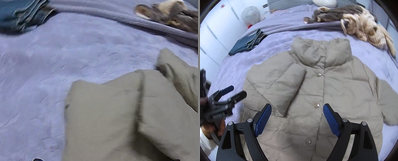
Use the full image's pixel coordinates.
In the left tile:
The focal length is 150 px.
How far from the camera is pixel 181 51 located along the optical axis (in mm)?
471

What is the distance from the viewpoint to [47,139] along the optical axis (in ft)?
0.56

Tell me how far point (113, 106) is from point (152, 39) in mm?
355

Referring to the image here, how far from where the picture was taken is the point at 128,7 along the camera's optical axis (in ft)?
1.98

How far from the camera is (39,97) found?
0.21 meters

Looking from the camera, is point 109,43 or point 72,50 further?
point 109,43

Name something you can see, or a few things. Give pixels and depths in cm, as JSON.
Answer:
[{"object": "jacket", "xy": [117, 145], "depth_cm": 16.3}]

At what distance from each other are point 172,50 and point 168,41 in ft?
0.21

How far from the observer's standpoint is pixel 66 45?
322 millimetres

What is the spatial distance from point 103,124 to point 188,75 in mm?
203

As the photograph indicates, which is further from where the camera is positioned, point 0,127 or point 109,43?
point 109,43

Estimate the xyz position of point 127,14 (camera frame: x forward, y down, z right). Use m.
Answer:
(0.503, -0.249, 0.097)

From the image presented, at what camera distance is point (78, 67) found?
27.9 centimetres

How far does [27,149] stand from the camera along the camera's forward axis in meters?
0.16

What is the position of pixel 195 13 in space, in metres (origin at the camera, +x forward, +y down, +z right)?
(0.440, -0.284, 0.352)

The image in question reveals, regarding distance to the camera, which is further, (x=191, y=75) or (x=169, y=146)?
(x=191, y=75)

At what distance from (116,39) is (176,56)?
0.16 meters

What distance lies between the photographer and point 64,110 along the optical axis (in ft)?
0.68
